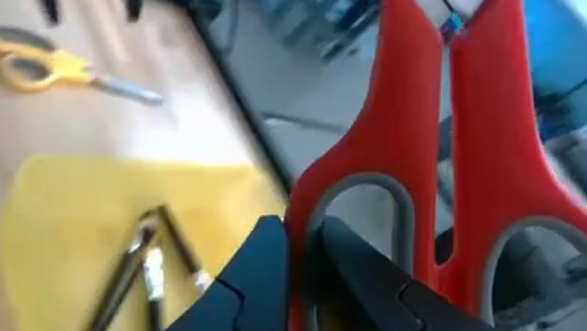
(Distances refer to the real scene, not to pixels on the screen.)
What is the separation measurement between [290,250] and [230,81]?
63.1cm

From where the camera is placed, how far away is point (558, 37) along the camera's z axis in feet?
14.404

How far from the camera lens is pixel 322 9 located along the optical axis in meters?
3.547

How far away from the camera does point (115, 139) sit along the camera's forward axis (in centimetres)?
47.4

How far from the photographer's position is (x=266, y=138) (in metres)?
0.673

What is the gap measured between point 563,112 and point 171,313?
379.8cm

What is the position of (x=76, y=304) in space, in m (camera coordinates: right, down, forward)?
(-0.154, 0.099, 0.345)

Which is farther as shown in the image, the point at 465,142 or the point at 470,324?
the point at 465,142

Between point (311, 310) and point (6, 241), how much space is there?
0.313 metres

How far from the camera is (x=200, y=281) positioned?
0.429 meters

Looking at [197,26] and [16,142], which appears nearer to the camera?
[16,142]

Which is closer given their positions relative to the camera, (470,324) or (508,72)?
(470,324)

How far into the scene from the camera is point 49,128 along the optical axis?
0.421m

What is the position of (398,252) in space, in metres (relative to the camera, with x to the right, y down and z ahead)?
(0.020, 0.017, 0.099)

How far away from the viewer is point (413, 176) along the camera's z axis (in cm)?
9.8

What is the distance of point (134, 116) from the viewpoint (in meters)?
0.516

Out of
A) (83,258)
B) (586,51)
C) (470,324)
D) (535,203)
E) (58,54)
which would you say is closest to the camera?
(470,324)

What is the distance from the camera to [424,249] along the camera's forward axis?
0.100 m

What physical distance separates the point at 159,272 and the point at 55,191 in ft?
0.351

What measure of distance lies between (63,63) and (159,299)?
0.251m

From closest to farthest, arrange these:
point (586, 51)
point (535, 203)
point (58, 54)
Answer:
point (535, 203) → point (58, 54) → point (586, 51)

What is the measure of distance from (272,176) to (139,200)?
0.242 metres

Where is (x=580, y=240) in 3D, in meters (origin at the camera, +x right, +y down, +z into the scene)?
(0.055, 0.014, 0.099)
